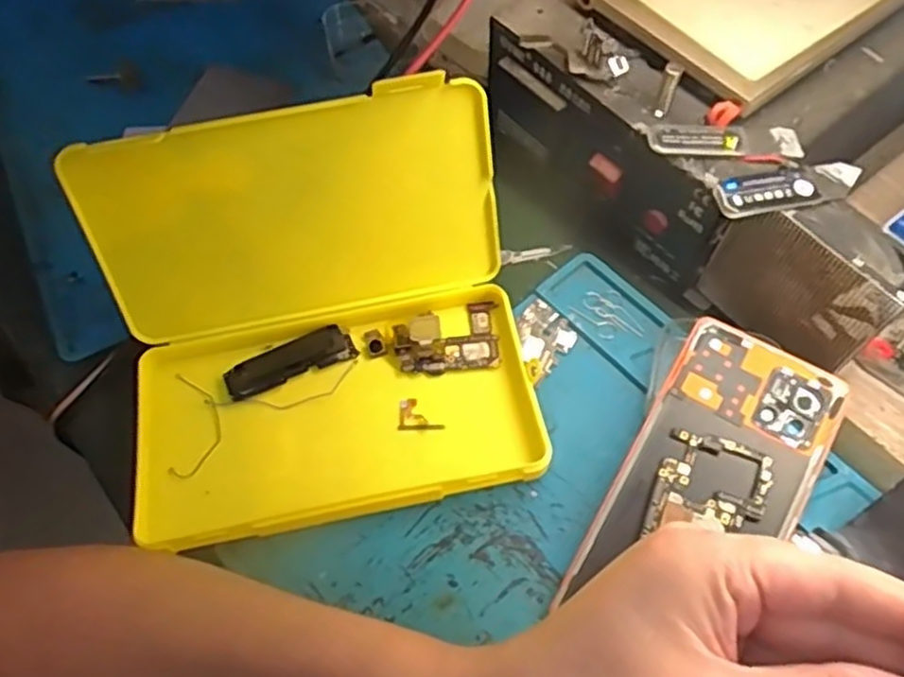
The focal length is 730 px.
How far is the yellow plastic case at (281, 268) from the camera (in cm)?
32.9
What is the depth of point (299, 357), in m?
0.371
